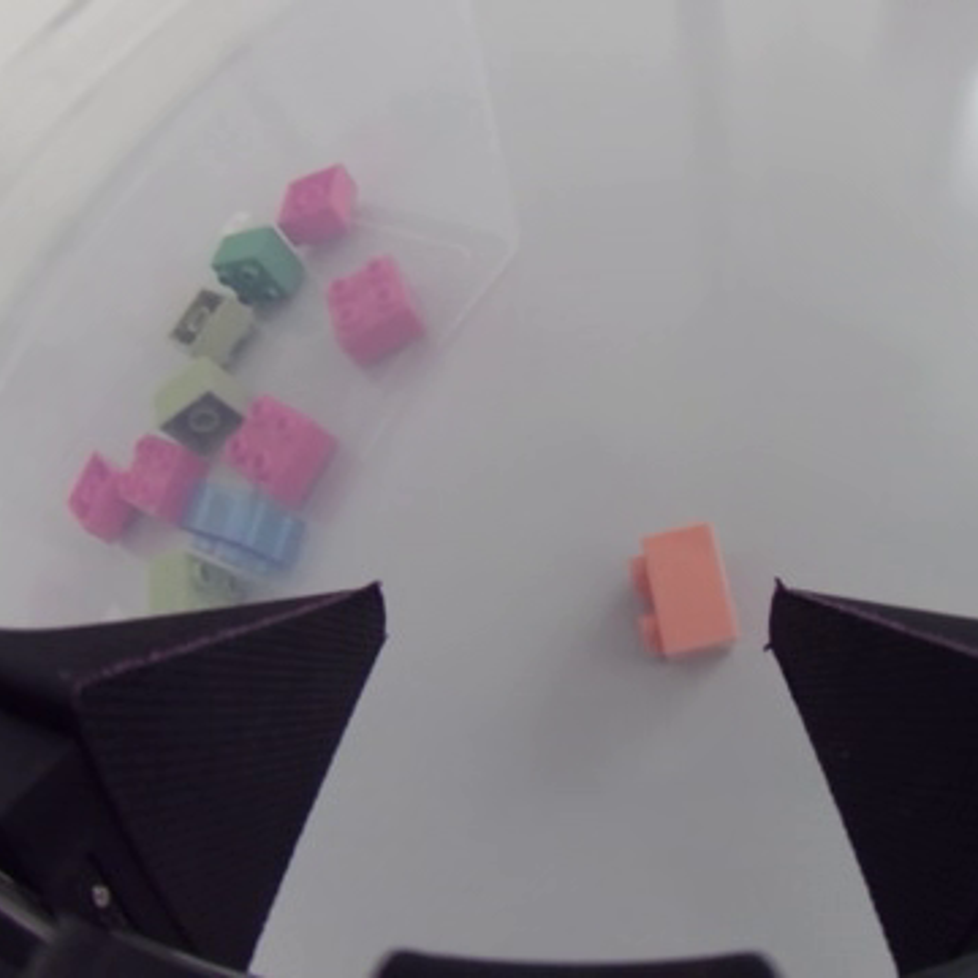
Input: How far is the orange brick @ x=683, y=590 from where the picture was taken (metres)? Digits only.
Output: 0.149
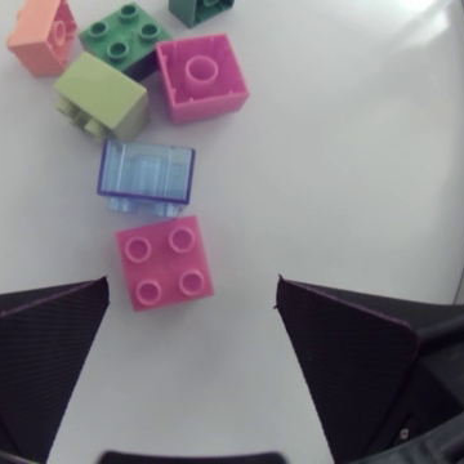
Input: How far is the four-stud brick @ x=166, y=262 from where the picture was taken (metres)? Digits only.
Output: 0.105
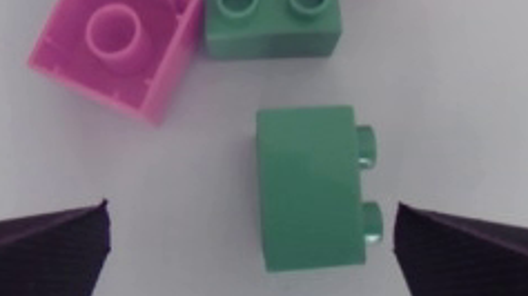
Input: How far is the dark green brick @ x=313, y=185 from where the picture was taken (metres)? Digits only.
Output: 0.096
